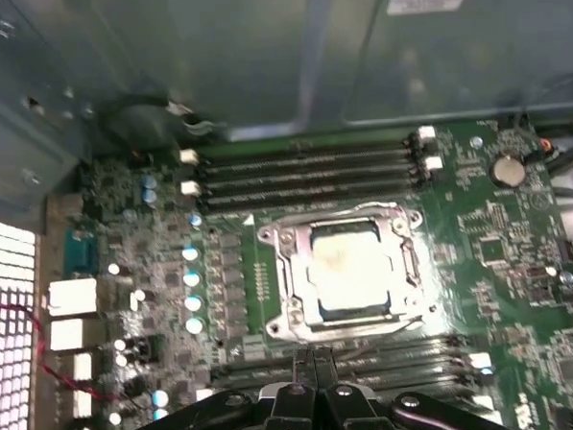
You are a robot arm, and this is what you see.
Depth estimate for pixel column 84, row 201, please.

21.5 cm

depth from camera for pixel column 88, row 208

21.8 cm

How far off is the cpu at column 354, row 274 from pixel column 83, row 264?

15.7 cm

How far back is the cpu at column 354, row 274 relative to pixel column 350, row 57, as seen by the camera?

4.1 cm

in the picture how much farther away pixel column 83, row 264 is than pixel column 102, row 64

5.3 cm

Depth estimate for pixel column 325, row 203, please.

23.8 cm

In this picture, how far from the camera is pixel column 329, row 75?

19.3 cm

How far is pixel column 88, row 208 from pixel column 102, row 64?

8.8 cm

